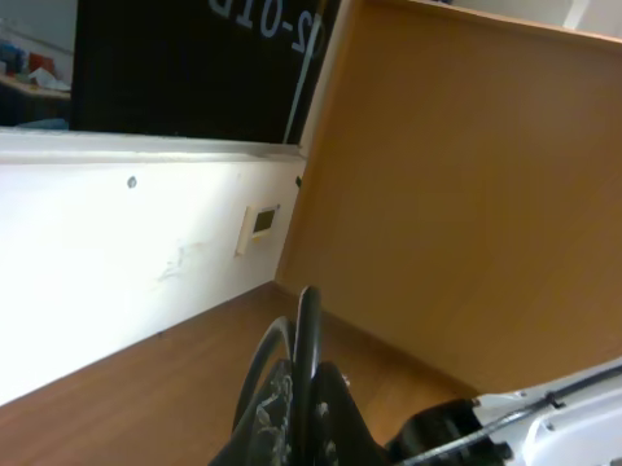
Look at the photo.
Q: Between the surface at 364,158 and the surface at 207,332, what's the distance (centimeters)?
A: They're about 55.6 cm apart.
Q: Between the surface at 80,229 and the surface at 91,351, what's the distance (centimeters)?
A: They're about 24.0 cm apart.
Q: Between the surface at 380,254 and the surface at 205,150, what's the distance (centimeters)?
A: They're about 51.8 cm apart.
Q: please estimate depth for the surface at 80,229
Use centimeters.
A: The camera is 60.3 cm from the surface at 80,229.
